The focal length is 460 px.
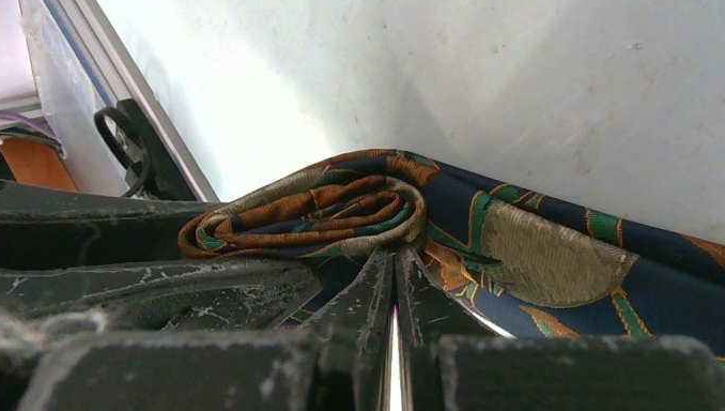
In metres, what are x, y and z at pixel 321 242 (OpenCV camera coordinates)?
(-0.011, 0.010, 0.129)

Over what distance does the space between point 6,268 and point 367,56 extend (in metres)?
0.116

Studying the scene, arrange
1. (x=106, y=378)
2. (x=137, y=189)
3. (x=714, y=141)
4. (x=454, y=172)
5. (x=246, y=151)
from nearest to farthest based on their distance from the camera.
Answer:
(x=106, y=378) → (x=714, y=141) → (x=454, y=172) → (x=246, y=151) → (x=137, y=189)

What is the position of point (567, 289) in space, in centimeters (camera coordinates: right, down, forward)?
(5.2, 2.1, 11.4)

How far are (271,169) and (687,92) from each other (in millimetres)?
176

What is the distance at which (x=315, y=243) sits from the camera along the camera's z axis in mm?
129

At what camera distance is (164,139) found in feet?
1.001

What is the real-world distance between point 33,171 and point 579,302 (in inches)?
25.92

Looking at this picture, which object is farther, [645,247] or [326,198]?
[326,198]

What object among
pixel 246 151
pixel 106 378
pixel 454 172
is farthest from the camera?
pixel 246 151

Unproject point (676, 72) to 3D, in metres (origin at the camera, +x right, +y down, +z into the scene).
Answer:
(0.064, -0.027, 0.088)

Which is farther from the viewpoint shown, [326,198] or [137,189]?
[137,189]

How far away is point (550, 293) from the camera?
4.63 inches

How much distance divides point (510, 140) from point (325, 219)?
0.191 feet

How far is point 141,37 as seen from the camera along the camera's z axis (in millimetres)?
281

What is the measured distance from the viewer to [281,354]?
3.5 cm

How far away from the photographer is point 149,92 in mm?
309

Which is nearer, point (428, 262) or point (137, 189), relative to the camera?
point (428, 262)

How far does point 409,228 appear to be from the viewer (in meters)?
0.135

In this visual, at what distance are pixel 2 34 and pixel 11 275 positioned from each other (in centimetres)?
52.2

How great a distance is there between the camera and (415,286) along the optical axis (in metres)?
0.103

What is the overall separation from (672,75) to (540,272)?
5.6 centimetres

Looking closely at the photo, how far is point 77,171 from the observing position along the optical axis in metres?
0.558
